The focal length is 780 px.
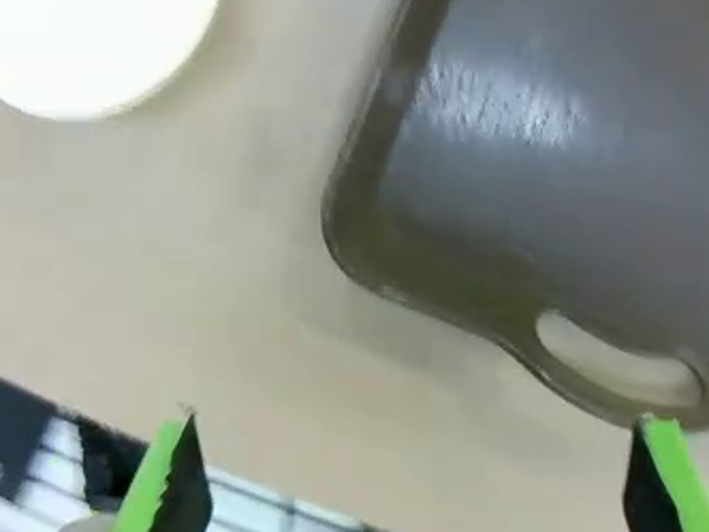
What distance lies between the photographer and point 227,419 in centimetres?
34.9

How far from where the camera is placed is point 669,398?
319mm

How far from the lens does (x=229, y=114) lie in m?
0.314

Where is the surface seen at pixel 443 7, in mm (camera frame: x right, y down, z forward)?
(35, -103, 296)

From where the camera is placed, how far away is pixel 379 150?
0.308 m

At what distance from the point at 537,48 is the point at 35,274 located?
0.792 ft

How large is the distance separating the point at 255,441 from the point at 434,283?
114 mm

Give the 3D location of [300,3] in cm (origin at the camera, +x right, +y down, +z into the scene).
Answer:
(-2.3, -10.6, 30.2)

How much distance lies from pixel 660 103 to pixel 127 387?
0.269 m

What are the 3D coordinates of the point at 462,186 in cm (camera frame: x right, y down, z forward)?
(4.4, -3.2, 31.5)

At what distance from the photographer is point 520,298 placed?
32.3cm

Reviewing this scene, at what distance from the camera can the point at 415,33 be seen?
0.959 ft

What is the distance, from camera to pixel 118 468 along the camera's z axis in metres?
0.482

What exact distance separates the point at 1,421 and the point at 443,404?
0.331 m

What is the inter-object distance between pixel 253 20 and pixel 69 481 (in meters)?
0.375

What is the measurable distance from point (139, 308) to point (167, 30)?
0.130 metres

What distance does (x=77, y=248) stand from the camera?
0.331 m

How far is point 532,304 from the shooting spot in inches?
12.74
